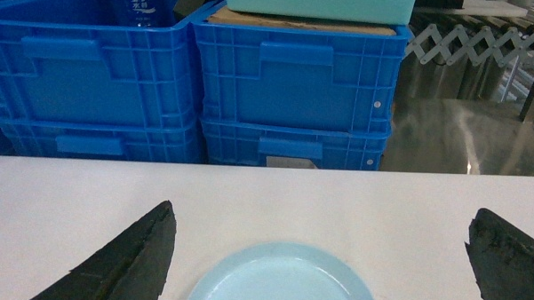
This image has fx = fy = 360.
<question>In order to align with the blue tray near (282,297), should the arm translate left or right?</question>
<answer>left</answer>
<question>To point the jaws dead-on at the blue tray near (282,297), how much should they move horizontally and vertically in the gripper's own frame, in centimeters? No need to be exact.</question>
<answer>left: 2 centimeters, down: 26 centimeters</answer>
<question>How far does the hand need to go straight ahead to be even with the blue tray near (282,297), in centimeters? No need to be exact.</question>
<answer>16 centimeters</answer>
